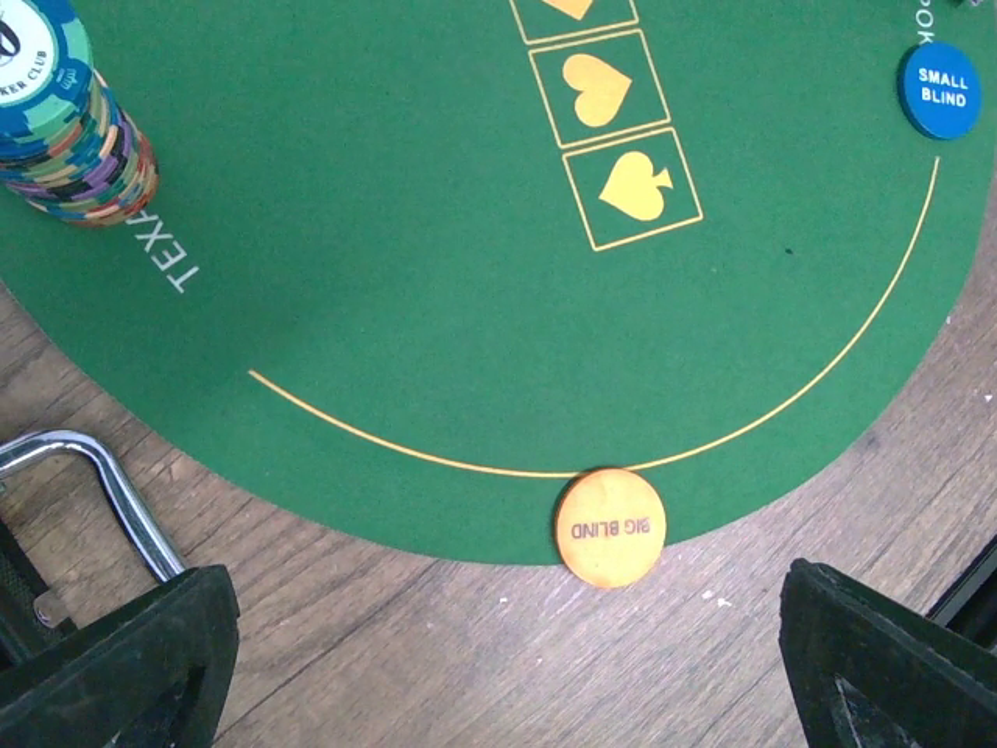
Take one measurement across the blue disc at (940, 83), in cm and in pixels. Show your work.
Real size: about 5.0 cm
Opposite edges: (940, 42), (940, 139)
Size in pixels = 139 - 42 = 97 px
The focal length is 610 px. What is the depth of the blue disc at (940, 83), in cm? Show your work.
Depth = focal length * real size / size in pixels = 610 * 5.0 / 97 = 31.4 cm
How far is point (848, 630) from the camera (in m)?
0.08
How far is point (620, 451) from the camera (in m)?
0.26
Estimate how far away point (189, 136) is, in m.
0.22
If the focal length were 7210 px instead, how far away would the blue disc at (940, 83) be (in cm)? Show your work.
Depth = focal length * real size / size in pixels = 7210 * 5.0 / 97 = 371.6 cm
